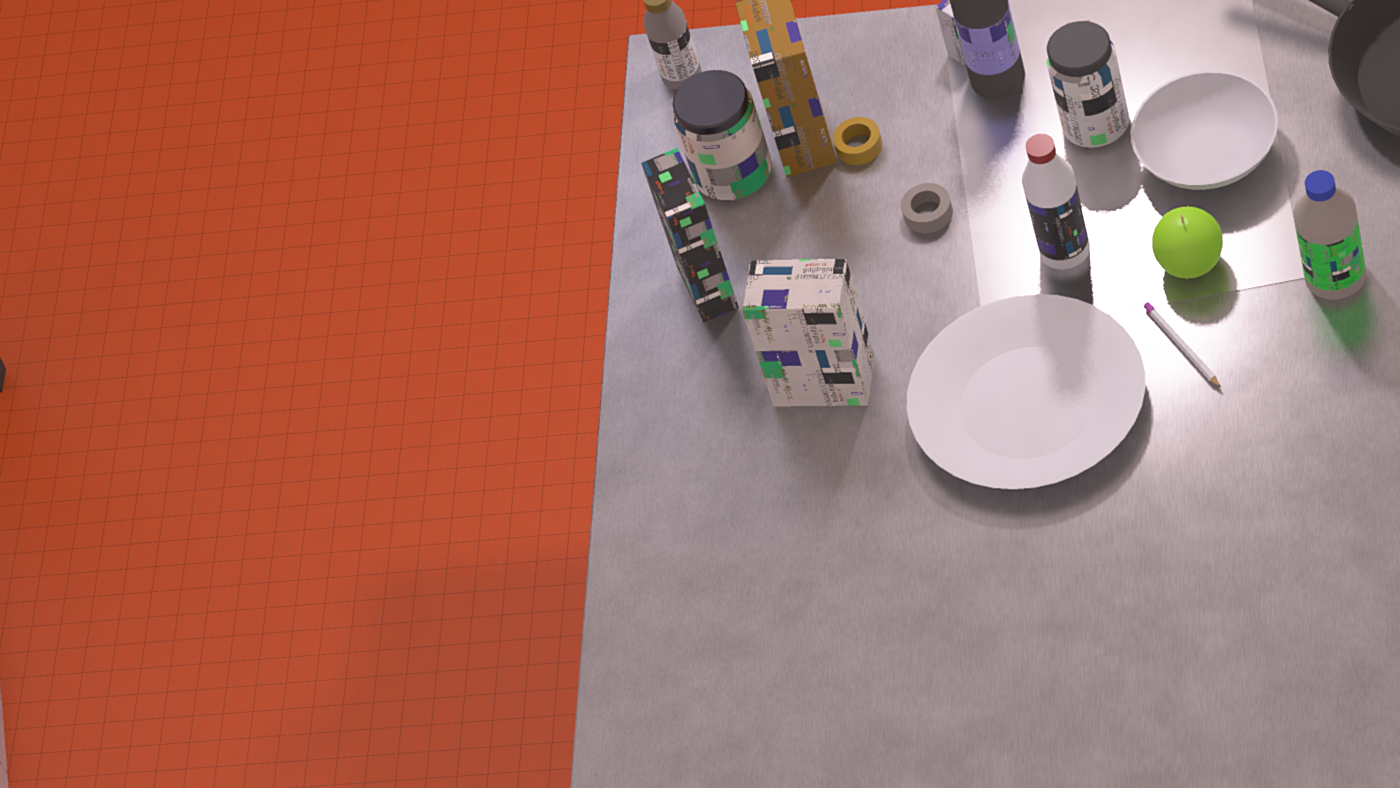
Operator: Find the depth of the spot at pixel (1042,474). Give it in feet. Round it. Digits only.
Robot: 16
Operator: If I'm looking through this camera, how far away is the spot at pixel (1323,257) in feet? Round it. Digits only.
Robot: 16
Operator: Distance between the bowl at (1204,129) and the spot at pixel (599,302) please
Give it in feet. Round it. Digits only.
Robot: 4
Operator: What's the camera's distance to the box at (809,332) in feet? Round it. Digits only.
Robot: 16
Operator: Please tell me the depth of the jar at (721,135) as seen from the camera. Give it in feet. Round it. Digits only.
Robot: 17
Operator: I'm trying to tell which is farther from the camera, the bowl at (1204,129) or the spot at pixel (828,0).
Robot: spot at pixel (828,0)
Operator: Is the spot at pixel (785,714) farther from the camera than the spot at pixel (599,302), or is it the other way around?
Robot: spot at pixel (599,302)
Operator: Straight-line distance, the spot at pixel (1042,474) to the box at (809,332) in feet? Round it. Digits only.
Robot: 1
